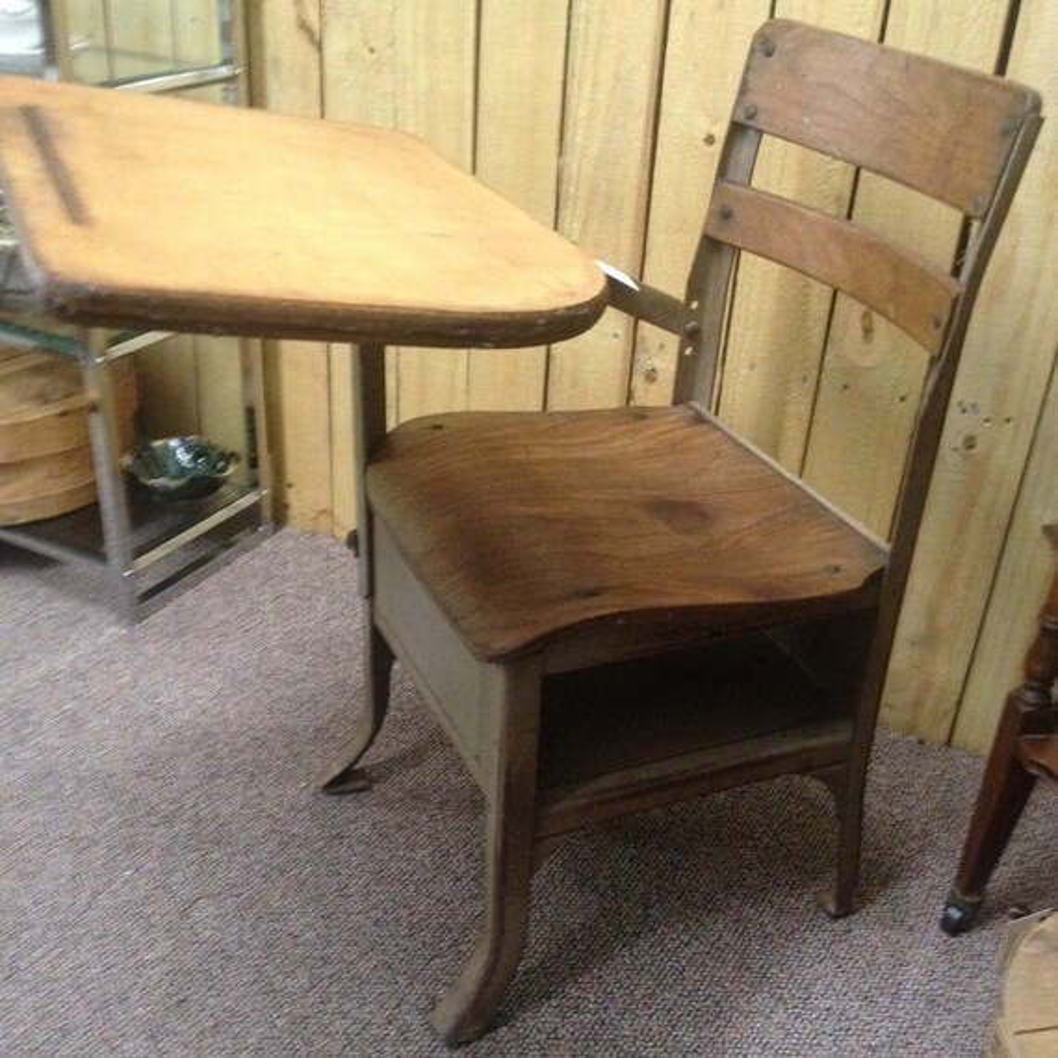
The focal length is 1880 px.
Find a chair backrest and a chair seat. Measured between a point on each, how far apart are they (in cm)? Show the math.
Chair backrest: pixel (845, 255), depth: about 145.5 cm
Chair seat: pixel (609, 526), depth: about 140.7 cm
Difference across the image: about 28.0 cm
Depth difference = 145.5 - 140.7 = 4.8 cm
Distance = sqrt(difference across the image^2 + depth difference^2) = sqrt(28.0^2 + 4.8^2) = 28.4 cm
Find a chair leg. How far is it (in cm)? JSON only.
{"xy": [502, 867], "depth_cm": 136.2}
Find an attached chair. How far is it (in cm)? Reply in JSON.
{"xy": [674, 518], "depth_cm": 143.2}
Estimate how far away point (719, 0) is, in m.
1.621
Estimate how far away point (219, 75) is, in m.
1.882
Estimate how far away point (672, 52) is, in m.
1.659
